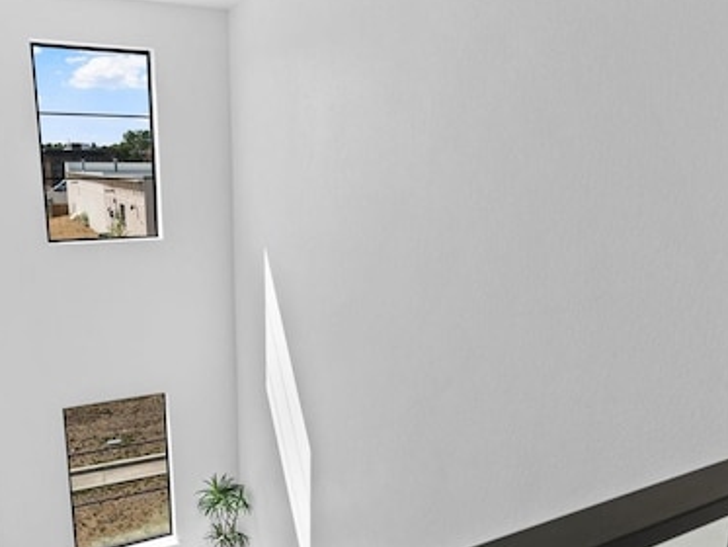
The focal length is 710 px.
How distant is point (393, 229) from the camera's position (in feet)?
10.7

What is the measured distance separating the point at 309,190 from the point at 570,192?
2158 millimetres

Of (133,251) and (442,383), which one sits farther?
(133,251)

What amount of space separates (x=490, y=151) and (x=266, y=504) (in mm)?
3762

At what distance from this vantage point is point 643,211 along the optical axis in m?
2.02

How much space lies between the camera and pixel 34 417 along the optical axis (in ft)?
17.0

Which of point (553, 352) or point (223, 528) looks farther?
point (223, 528)

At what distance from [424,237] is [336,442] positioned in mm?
1509

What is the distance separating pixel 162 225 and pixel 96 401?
1458 mm

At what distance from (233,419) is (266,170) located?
2.29 meters

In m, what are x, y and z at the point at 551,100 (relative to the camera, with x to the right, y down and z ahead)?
(0.59, -0.54, 2.31)

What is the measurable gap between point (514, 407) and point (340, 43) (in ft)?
6.77

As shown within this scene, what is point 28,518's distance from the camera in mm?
5264

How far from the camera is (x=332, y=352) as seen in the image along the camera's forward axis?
395 cm

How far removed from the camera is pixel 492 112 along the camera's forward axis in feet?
8.43

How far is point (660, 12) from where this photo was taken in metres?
1.94

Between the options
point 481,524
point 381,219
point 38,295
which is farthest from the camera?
point 38,295

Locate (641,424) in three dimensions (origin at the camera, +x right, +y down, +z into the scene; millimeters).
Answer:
(786, 433, 2036)

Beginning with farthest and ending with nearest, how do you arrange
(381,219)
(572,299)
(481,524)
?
1. (381,219)
2. (481,524)
3. (572,299)

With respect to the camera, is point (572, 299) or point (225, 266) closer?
point (572, 299)

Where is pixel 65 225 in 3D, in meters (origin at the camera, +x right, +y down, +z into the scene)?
(-2.24, -0.35, 5.25)

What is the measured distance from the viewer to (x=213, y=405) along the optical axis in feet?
19.3

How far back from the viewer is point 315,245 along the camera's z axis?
4121mm
